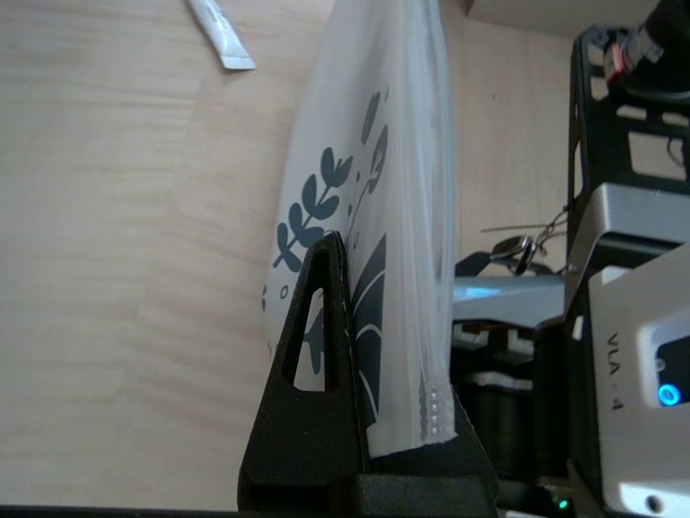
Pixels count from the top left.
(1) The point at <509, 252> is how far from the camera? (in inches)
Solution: 23.3 inches
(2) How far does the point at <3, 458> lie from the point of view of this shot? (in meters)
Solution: 0.160 meters
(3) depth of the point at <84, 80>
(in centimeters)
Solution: 23.3 centimeters
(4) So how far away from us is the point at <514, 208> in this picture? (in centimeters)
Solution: 124.6 centimeters
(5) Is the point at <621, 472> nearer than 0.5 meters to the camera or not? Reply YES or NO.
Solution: YES
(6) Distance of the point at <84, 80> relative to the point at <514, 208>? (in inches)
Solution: 45.8 inches
